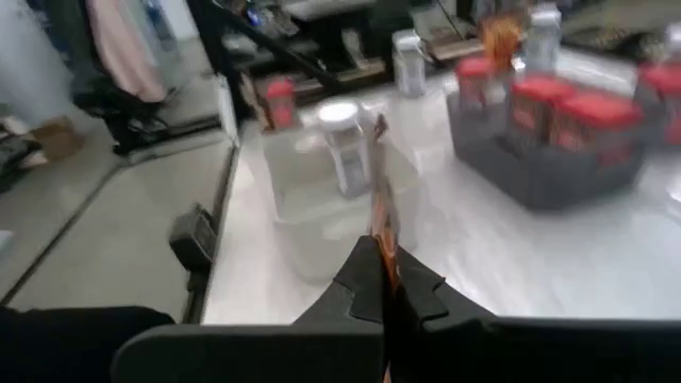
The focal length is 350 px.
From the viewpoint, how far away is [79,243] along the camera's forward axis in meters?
1.60

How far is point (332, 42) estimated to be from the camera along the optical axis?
3.418 feet

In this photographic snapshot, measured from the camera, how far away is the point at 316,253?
1.048ft

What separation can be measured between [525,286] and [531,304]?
0.02 metres

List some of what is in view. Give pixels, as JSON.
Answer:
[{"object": "thin orange-brown packet", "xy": [380, 202]}, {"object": "clear tray", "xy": [293, 214]}]

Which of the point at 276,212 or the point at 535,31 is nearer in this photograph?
the point at 276,212

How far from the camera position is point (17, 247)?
6.368 feet

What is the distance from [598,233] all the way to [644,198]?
0.247 ft

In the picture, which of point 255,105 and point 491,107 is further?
point 255,105

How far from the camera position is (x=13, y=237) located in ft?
6.70

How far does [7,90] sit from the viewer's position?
2.67m

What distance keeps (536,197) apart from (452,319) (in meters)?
0.34

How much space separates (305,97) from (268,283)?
1.736 feet

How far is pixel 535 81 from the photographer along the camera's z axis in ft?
1.35

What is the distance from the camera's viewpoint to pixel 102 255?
1466 mm

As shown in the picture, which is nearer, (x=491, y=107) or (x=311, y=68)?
(x=491, y=107)

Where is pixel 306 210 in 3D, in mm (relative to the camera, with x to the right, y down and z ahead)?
(-46, 19, 431)

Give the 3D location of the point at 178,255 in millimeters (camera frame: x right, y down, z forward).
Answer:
(-180, 67, 376)
